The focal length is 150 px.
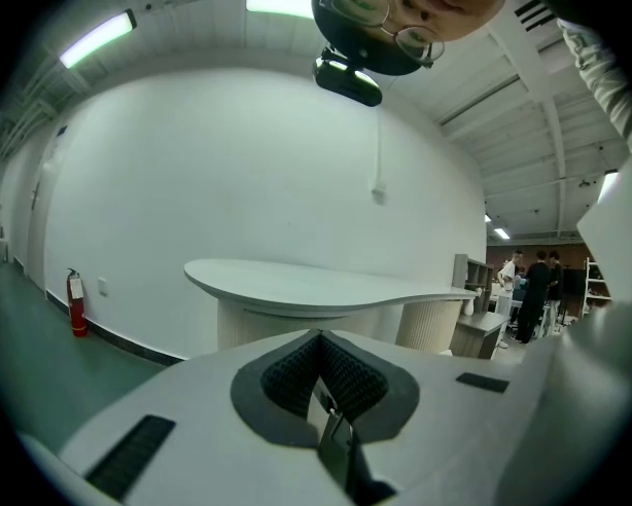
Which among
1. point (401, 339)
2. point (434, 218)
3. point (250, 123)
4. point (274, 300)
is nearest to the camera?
point (274, 300)

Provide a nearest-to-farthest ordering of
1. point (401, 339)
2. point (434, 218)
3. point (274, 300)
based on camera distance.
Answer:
1. point (274, 300)
2. point (401, 339)
3. point (434, 218)

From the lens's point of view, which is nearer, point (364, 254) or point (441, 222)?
point (364, 254)

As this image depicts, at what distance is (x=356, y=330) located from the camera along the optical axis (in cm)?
83.1

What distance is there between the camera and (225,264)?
400 mm

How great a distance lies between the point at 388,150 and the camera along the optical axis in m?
0.962

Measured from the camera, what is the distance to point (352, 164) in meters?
0.884

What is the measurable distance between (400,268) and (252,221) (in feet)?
3.168

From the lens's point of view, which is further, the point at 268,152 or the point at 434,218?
the point at 434,218

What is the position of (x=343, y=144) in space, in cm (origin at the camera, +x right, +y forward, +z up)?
(17.3, 86.8, 69.5)

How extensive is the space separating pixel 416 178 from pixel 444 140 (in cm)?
92.2

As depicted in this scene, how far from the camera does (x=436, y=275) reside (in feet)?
3.578

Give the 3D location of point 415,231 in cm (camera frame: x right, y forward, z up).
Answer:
(72.5, 101.5, 15.6)

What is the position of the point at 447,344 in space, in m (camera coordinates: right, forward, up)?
(0.597, 0.516, -0.414)

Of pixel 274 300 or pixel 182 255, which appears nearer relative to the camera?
pixel 274 300

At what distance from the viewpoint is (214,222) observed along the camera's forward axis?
2.261 feet

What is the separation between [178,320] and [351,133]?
1542 millimetres

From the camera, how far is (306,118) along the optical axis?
0.803 m

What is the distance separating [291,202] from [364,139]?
708 mm

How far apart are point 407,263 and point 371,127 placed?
1.038 meters

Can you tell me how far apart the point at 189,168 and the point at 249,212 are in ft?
1.429

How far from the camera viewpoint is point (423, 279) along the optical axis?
1.043 meters

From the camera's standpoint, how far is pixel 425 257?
3.438ft
